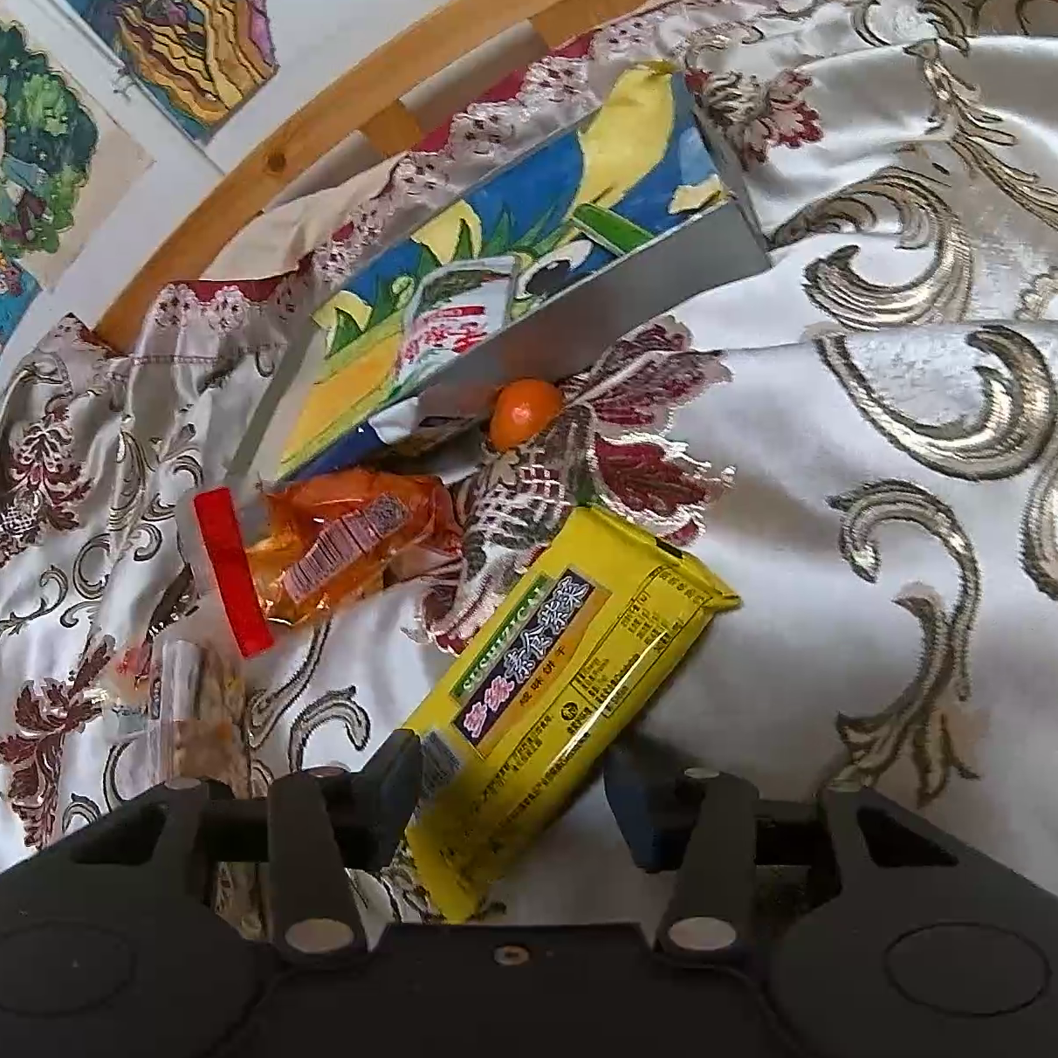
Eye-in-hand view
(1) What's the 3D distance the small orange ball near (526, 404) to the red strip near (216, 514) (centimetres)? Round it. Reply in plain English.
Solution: Going straight from the small orange ball near (526, 404) to the red strip near (216, 514) covers 12 centimetres.
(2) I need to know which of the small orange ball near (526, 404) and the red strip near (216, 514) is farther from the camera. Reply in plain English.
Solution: Comparing how far the small orange ball near (526, 404) and the red strip near (216, 514) are from the camera, the farther is the small orange ball.
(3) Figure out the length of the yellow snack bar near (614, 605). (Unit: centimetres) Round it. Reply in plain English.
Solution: The real-world length of the yellow snack bar near (614, 605) comes to approximately 10 centimetres.
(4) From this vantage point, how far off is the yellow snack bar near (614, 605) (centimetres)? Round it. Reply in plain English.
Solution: The yellow snack bar near (614, 605) appears at a camera distance of 16 centimetres.
